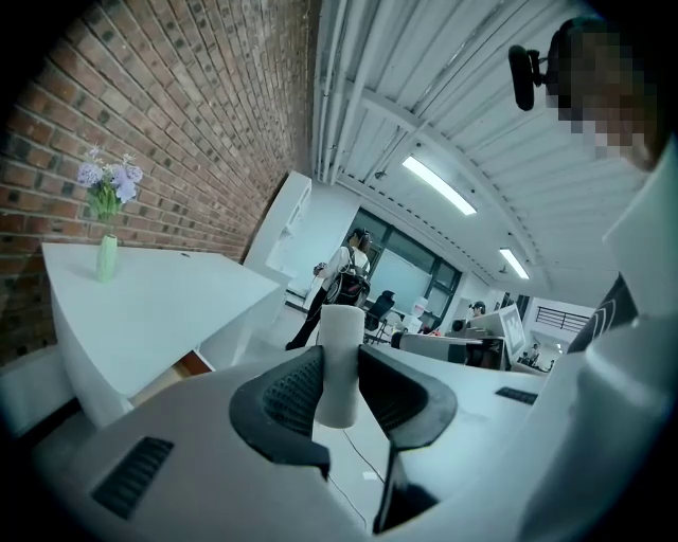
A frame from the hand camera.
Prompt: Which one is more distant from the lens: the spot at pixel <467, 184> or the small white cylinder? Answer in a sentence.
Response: Depth comparison of the spot at pixel <467, 184> and the small white cylinder: the farther is the spot at pixel <467, 184>.

